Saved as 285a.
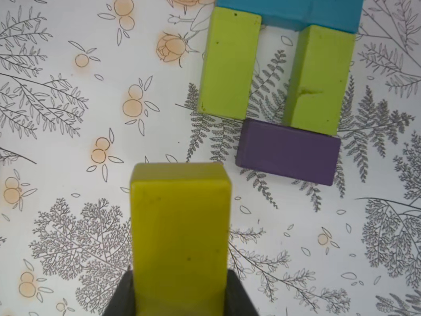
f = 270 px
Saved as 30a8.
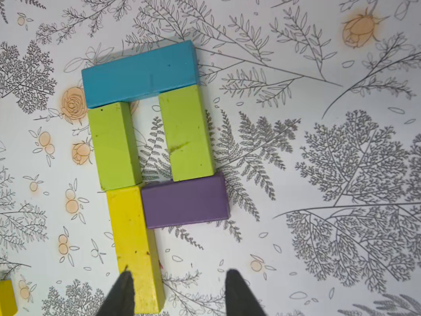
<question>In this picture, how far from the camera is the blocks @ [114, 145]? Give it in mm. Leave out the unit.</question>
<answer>201</answer>
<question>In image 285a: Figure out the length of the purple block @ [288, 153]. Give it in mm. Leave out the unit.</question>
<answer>63</answer>
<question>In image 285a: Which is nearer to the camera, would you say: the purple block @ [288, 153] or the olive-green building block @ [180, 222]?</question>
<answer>olive-green building block</answer>
